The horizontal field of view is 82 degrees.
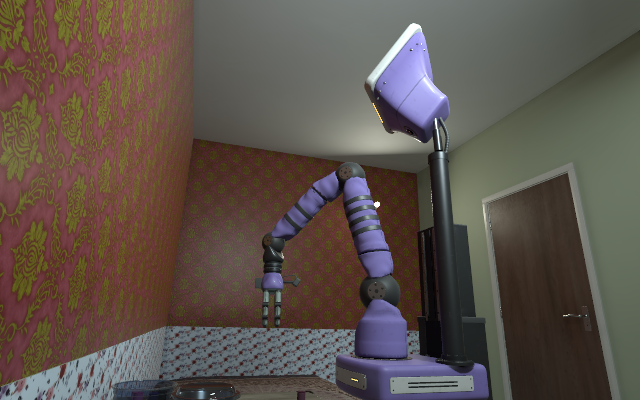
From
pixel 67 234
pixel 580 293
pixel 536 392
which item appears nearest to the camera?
pixel 67 234

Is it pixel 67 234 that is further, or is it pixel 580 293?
pixel 580 293

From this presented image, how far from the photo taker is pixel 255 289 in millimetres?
3578

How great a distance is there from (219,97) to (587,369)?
3267 millimetres

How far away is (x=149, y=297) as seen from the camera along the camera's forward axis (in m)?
1.809

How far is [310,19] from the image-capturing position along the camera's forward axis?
227.4 centimetres

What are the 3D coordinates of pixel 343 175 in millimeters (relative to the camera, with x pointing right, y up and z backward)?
(73, 76, -1158)

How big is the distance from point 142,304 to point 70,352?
952 mm

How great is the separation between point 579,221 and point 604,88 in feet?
2.930

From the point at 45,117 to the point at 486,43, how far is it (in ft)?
8.508

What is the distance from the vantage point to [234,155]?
390.3 centimetres

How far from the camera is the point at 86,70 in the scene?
0.606 m

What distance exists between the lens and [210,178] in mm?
3753

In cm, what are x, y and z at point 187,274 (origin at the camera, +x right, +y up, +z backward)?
(-122.2, -68.7, -342.8)

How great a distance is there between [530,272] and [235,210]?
2.655 metres

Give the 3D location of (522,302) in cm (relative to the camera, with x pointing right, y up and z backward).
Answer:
(156.6, -79.3, -287.5)

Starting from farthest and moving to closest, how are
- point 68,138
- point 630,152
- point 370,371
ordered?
1. point 630,152
2. point 370,371
3. point 68,138

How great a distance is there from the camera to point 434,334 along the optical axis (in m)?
1.071

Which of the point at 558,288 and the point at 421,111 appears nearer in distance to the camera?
the point at 421,111

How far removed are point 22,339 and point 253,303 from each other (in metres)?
3.152

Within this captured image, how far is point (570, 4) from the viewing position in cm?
212.1

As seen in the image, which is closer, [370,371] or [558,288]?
[370,371]

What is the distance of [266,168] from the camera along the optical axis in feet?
13.037
